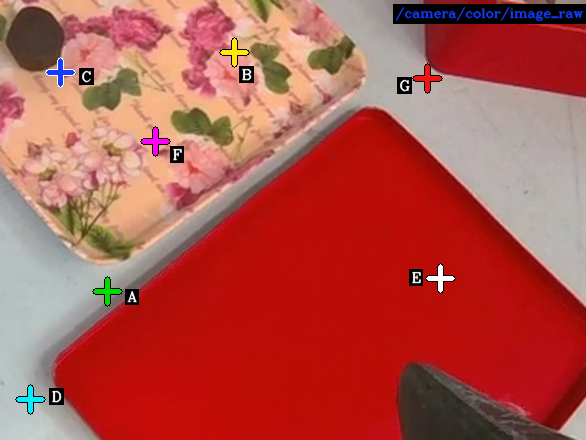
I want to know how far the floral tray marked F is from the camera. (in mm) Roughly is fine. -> 400 mm.
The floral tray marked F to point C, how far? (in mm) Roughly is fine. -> 68 mm.
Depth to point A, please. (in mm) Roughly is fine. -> 362 mm.
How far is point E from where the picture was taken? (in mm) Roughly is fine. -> 414 mm.
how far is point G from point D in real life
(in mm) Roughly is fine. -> 307 mm.
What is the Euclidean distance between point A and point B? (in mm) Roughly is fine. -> 168 mm.
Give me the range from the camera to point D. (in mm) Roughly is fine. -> 329 mm.
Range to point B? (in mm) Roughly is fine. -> 439 mm.
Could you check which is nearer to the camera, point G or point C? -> Point C.
